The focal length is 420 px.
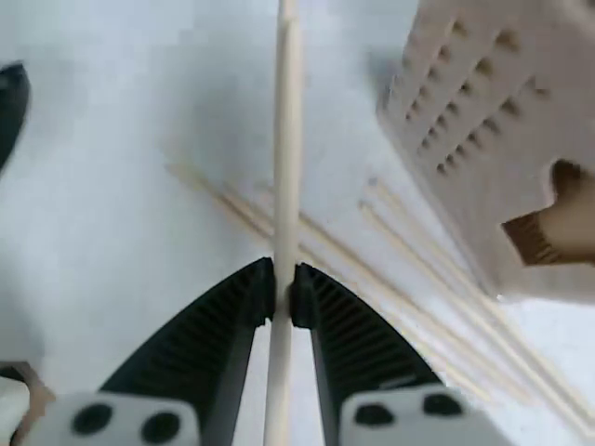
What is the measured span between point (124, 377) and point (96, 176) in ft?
0.721

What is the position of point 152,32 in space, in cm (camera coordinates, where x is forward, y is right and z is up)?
(29.0, -9.6, 12.5)

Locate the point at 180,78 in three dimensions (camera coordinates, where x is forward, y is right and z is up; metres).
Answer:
(0.283, -0.075, 0.092)

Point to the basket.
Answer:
[483, 122]

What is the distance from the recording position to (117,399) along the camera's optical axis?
0.077m

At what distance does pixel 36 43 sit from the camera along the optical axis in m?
0.294

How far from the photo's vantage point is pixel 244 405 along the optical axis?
0.248 metres

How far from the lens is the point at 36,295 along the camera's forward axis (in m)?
0.263

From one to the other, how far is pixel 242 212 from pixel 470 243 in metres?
0.135

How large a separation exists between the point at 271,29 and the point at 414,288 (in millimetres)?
193

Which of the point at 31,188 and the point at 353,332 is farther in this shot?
the point at 31,188

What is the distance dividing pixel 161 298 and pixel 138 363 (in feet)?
0.584

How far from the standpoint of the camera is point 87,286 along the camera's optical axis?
10.34 inches

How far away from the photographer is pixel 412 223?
0.259 meters

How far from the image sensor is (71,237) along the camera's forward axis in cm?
26.9

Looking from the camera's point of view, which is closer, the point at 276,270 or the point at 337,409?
the point at 337,409

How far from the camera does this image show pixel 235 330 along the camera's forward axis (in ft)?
0.339

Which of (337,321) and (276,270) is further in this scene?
(276,270)
